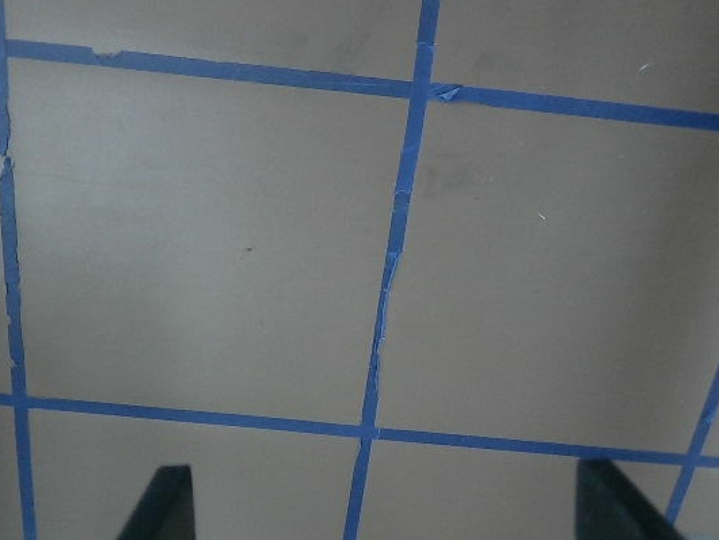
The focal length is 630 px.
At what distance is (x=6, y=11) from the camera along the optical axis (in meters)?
0.339

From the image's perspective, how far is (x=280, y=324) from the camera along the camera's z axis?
417 mm

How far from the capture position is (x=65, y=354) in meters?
0.419

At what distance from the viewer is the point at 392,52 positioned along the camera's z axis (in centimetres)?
35.7

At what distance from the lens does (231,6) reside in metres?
0.344

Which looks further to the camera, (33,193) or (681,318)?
(681,318)

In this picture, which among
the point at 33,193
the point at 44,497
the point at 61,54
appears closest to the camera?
the point at 61,54

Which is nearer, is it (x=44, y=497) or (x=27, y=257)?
(x=27, y=257)

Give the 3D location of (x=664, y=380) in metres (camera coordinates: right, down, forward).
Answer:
(0.208, 0.076, 0.443)

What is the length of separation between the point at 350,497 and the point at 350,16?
0.333 m

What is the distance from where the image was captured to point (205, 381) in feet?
1.413

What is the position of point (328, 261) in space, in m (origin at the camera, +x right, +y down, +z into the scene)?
(-0.020, -0.006, 0.401)

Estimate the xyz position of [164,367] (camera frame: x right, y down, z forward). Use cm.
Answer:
(-13.2, 6.6, 42.5)

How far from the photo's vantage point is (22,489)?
1.504 ft

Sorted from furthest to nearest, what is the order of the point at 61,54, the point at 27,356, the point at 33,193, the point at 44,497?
the point at 44,497
the point at 27,356
the point at 33,193
the point at 61,54

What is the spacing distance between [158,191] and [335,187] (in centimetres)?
10.9

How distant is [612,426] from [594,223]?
0.154 meters

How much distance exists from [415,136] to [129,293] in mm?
208

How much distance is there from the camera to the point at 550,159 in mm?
383

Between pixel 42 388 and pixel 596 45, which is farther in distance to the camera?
pixel 42 388

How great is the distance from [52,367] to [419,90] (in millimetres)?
303

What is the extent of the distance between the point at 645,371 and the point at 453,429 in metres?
0.136

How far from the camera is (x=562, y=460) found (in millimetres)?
465
